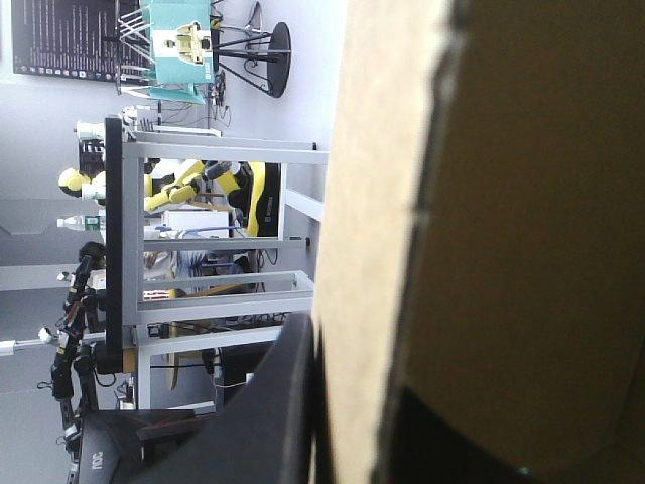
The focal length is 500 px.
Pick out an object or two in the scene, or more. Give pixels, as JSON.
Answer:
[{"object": "board", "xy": [504, 252]}]

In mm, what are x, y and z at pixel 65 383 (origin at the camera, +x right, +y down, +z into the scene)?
(-915, 605, 1828)

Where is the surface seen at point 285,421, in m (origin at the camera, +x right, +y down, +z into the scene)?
(-0.005, 0.030, 0.073)

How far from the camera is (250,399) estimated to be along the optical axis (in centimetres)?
8.0

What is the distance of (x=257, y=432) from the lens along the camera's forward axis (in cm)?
7.0

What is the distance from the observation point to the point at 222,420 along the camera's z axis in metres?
0.073

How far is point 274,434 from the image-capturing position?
69 mm

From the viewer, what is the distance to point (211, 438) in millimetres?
69

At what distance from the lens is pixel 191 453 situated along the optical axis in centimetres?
6.5

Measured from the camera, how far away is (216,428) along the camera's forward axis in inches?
2.81

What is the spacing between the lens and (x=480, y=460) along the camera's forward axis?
0.062 meters
